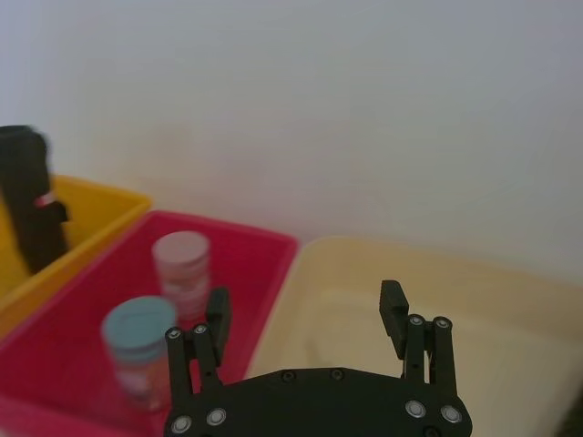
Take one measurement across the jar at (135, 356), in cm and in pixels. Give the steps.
Actual size ~ 8.2 cm
Edges: (132, 403), (141, 296)
Size in pixels = sqrt((141 - 132)**2 + (403 - 296)**2) = 107 px
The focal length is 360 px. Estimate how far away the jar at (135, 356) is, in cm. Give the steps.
Distance = focal length * actual size / size in pixels = 360 * 8.2 / 107 = 27.6 cm
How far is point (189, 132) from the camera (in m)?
0.449
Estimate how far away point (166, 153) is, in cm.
47.6
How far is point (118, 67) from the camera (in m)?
0.432
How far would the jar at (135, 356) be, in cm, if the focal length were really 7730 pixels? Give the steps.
Distance = focal length * actual size / size in pixels = 7730 * 8.2 / 107 = 592.4 cm
